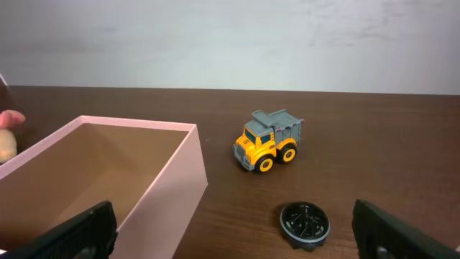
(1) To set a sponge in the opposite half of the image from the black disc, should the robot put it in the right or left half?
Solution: Left.
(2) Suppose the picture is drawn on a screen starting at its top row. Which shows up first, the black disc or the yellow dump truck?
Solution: The yellow dump truck.
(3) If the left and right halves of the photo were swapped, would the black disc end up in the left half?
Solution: Yes.
